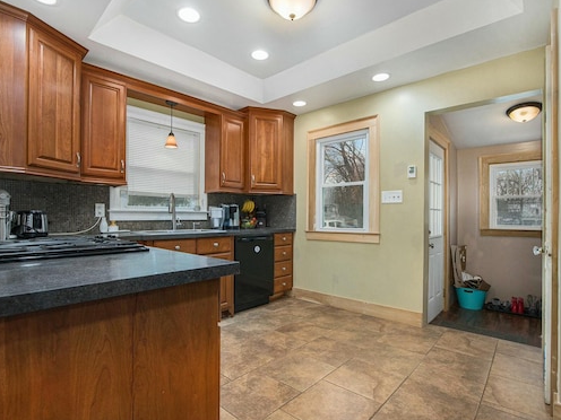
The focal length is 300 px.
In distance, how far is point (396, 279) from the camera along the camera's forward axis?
310 cm

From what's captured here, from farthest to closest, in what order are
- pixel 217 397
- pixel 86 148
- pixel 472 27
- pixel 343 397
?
pixel 86 148 → pixel 472 27 → pixel 343 397 → pixel 217 397

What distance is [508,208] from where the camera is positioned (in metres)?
4.09

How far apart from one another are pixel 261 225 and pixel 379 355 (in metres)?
2.40

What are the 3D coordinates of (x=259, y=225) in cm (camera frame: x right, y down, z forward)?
(-29, 22, 427)

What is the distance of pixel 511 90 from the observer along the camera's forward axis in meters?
2.52

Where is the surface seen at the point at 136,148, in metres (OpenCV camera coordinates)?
(-1.54, -0.66, 3.30)

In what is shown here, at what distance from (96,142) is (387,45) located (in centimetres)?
261

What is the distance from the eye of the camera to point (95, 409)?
814 millimetres

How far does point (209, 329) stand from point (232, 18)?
244cm

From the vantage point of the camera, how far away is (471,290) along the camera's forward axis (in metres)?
3.71

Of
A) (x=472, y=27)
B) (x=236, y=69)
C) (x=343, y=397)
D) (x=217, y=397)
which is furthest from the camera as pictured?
(x=236, y=69)

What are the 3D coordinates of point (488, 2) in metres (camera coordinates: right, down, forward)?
(1.43, -1.42, 2.12)

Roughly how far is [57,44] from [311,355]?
9.87 ft

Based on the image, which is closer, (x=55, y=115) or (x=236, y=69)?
(x=55, y=115)

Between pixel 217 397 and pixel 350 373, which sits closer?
pixel 217 397

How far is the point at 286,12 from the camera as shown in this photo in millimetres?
2168

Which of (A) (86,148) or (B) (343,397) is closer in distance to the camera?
(B) (343,397)

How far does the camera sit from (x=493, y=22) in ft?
6.94

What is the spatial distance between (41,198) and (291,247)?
2675 millimetres

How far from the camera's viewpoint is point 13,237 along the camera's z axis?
2.26 meters

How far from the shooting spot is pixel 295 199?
160 inches

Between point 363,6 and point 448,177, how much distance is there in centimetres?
236
